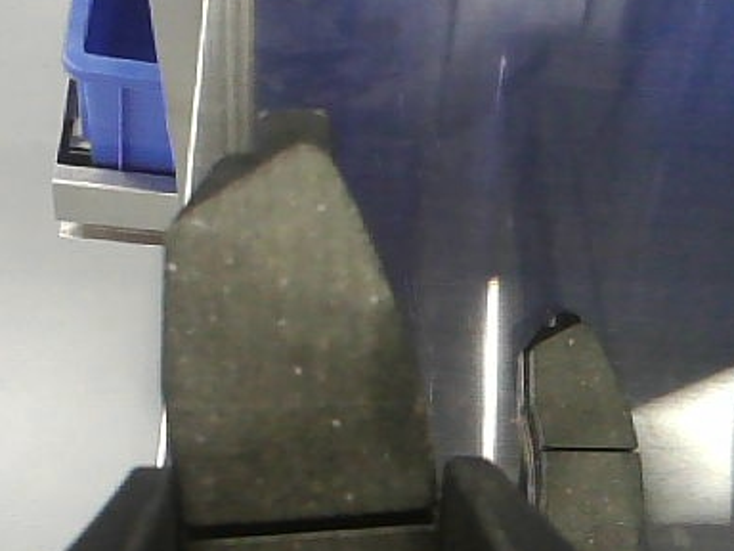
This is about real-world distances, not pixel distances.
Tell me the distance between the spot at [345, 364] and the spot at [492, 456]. It's about 22.2 centimeters.
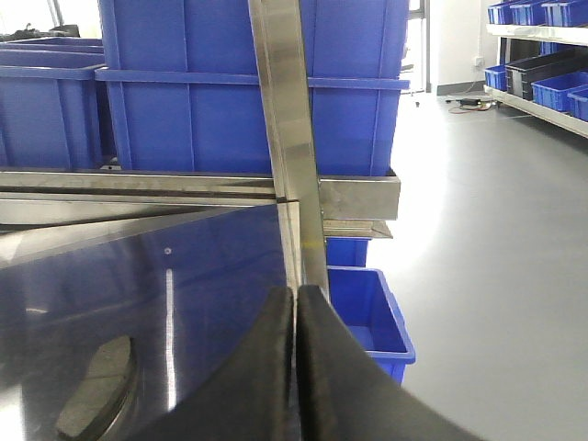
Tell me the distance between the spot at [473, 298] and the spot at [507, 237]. It's about 62.4 centimeters.
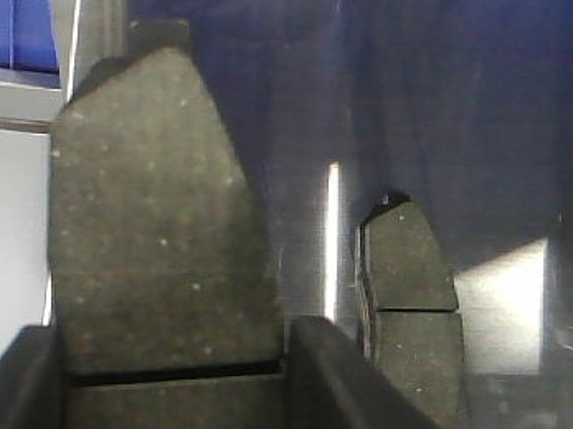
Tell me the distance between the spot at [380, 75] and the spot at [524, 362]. It's about 14.4 centimeters.
